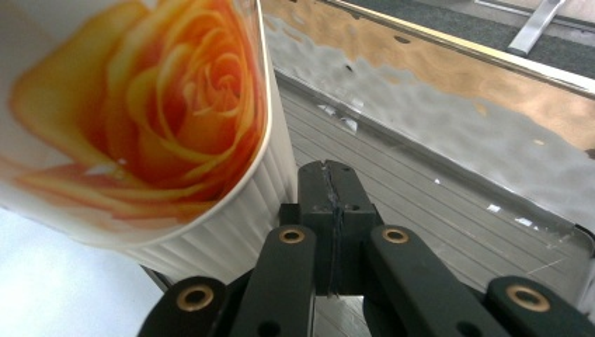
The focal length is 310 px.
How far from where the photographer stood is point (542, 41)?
1.103 meters

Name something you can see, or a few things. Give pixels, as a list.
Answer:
- orange rose label (142,106)

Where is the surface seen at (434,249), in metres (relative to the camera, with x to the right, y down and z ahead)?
(0.074, 0.044, 0.164)

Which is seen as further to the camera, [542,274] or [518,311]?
[542,274]

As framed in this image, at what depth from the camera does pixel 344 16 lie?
16.7 cm

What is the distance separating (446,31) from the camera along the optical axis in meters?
1.205

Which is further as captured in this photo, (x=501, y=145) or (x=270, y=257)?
(x=501, y=145)

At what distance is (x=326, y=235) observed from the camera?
0.081 metres

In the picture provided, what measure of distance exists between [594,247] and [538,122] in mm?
75

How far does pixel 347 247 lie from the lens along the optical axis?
3.16 inches

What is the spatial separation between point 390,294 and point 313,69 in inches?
7.44

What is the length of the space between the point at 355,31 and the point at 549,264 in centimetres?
15.8

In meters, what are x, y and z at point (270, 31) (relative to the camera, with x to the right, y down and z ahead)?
(-0.020, -0.101, 0.225)

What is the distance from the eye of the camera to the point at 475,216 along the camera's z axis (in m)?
0.170

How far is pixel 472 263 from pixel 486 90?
88mm

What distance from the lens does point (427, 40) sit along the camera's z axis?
143mm

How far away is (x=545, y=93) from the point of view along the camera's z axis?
0.126m
